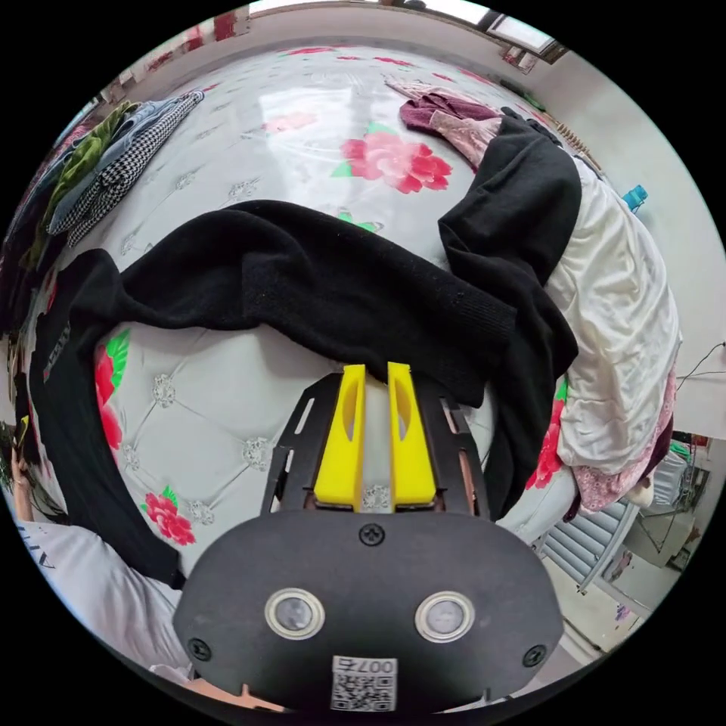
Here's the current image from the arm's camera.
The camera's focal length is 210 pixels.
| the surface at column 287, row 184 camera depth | 14.8 cm |
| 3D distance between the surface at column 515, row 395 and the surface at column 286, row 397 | 18.2 cm |
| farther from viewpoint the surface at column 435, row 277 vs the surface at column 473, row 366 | the surface at column 473, row 366 |
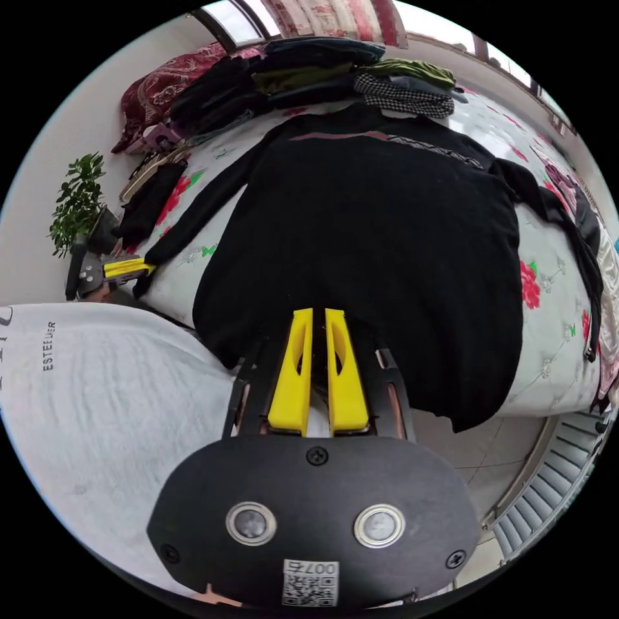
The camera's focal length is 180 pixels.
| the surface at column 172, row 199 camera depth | 34.0 cm |
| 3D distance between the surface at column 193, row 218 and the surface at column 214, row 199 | 5.6 cm |
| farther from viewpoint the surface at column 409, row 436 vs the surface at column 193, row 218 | the surface at column 193, row 218 |
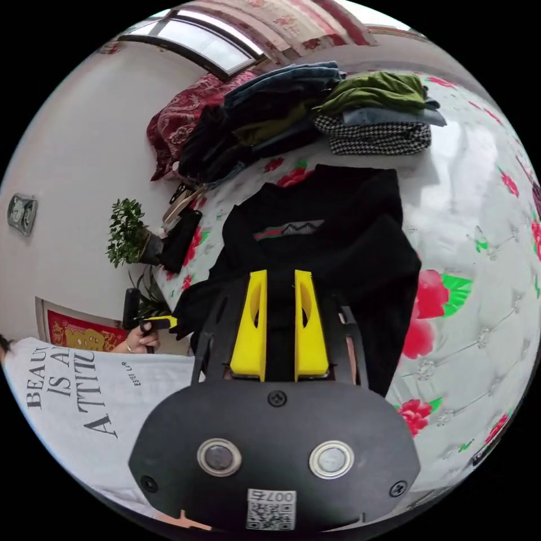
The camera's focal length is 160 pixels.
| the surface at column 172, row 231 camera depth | 62.3 cm |
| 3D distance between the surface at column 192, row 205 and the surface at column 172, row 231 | 21.6 cm |
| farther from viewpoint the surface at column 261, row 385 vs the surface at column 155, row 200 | the surface at column 155, row 200 |
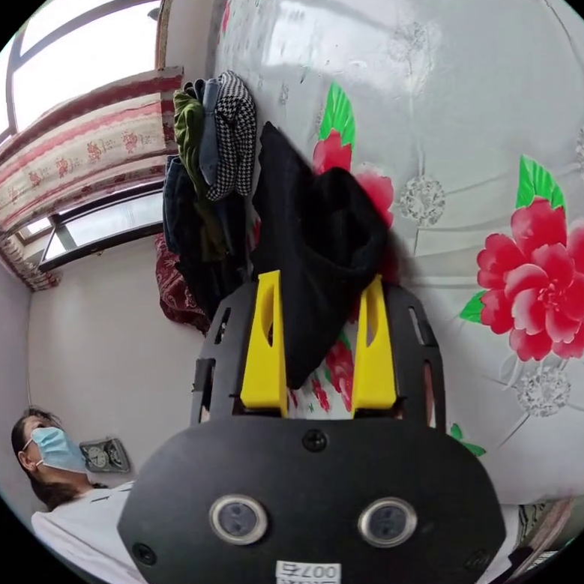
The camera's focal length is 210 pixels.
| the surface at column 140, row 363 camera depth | 123.5 cm |
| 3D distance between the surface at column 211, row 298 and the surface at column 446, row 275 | 83.9 cm |
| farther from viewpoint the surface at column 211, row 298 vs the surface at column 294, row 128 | the surface at column 211, row 298 |
